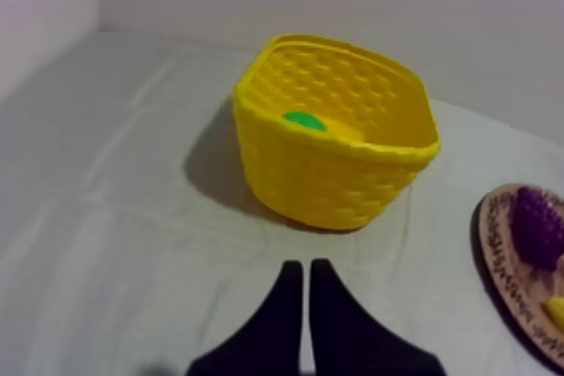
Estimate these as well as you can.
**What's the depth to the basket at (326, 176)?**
0.321 m or so.

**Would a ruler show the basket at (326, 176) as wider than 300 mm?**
Nope.

